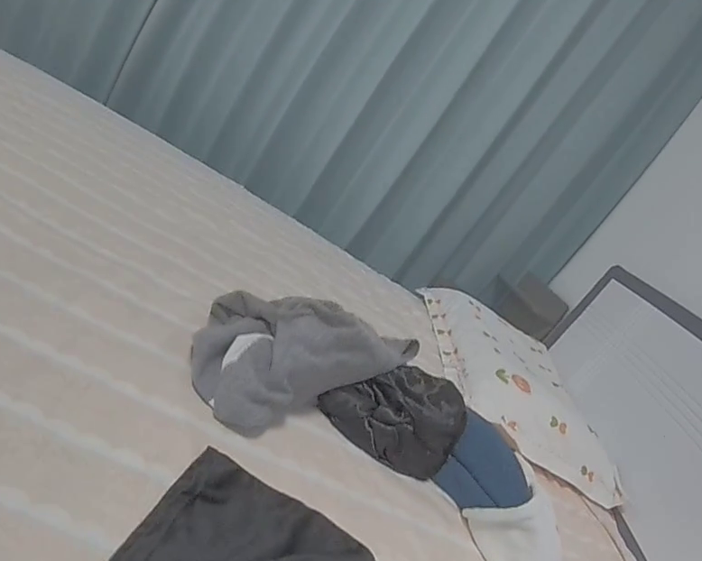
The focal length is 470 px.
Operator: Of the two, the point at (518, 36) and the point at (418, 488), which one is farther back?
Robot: The point at (518, 36) is further.
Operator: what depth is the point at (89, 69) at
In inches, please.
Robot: Maybe 57.5 inches.
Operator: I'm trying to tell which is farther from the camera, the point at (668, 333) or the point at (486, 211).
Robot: The point at (486, 211) sits farther back.
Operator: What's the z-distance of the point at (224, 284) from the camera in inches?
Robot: About 27.4 inches from the camera.
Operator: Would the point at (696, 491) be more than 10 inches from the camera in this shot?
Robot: Yes.
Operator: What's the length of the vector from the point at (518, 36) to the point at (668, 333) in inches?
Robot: About 40.8 inches apart.
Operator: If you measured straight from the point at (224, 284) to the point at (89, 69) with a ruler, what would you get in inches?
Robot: It comes to 50.6 inches.
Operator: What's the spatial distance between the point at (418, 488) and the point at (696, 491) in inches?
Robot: That's roughly 24.3 inches.
